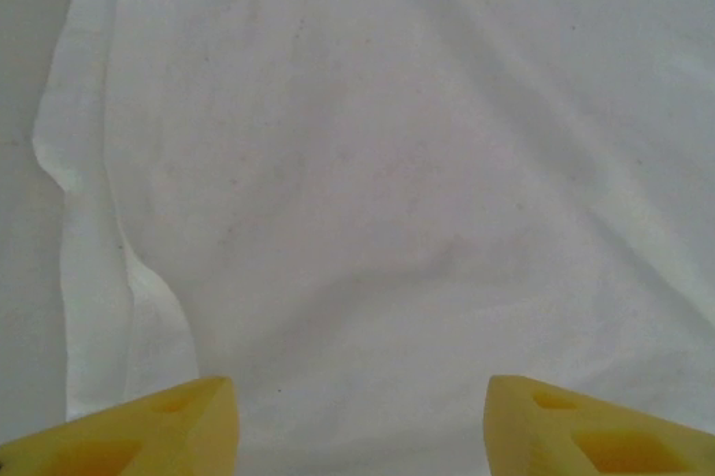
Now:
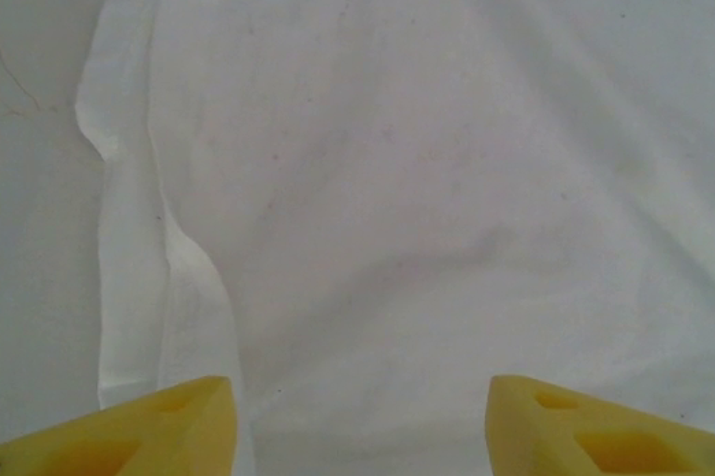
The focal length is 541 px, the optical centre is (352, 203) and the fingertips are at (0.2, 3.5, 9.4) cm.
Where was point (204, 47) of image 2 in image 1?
[160, 76]
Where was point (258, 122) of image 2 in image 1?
[216, 148]
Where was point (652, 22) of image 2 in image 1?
[602, 33]
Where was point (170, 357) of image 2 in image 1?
[134, 383]
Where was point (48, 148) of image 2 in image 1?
[8, 183]
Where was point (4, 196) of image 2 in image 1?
out of view
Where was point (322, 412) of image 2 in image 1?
[287, 429]
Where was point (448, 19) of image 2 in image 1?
[401, 38]
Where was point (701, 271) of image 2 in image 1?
[655, 274]
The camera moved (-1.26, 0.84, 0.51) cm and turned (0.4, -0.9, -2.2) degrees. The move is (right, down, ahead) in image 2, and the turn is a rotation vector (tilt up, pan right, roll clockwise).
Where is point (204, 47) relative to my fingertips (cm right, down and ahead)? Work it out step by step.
Match in image 1: (160, 76)
Lens distortion: small
With the camera's turn undone = (160, 76) rotated by (-0.4, 0.9, 2.2) degrees = (175, 74)
Parallax in x = 175 − 204 = -29 px
Pixels from centre = 175 − 352 = -177 px
Depth = (focal length × move right − pixels from centre × move ahead) ÷ parallax = (541 × (-1.26) − (-177) × 0.51) ÷ (-29) = (-681.66 − (-90.27)) ÷ (-29) = -591.39 ÷ (-29) = 20.4 cm
Right of the camera = (x − centre x) × depth ÷ focal length = (204 − 352) × 20.4 ÷ 541 = -5.6 cm
Down from the camera = (y − centre y) × depth ÷ focal length = (47 − 203) × 20.4 ÷ 541 = -5.9 cm
Offset = (right, down, depth) − fingertips = (-5.6, -5.9, 20.4) − (0.2, 3.5, 9.4) = (-5.8, -9.4, 11.0) cm
Would the fingertips close on that exact spot? no
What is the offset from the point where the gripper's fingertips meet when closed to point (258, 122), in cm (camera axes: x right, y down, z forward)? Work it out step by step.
Match in image 1: (216, 148)
Lens distortion: small
With the camera's turn undone = (216, 148) rotated by (-0.4, 0.9, 2.2) degrees = (227, 147)
Parallax in x = 227 − 258 = -31 px
Pixels from centre = 227 − 352 = -125 px
Depth = (focal length × move right − pixels from centre × move ahead) ÷ parallax = (541 × (-1.26) − (-125) × 0.51) ÷ (-31) = (-681.66 − (-63.75)) ÷ (-31) = -617.91 ÷ (-31) = 19.9 cm
Right of the camera = (x − centre x) × depth ÷ focal length = (258 − 352) × 19.9 ÷ 541 = -3.5 cm
Down from the camera = (y − centre y) × depth ÷ focal length = (122 − 203) × 19.9 ÷ 541 = -3.0 cm
Offset = (right, down, depth) − fingertips = (-3.5, -3.0, 19.9) − (0.2, 3.5, 9.4) = (-3.7, -6.5, 10.5) cm
Would the fingertips close on that exact spot? no
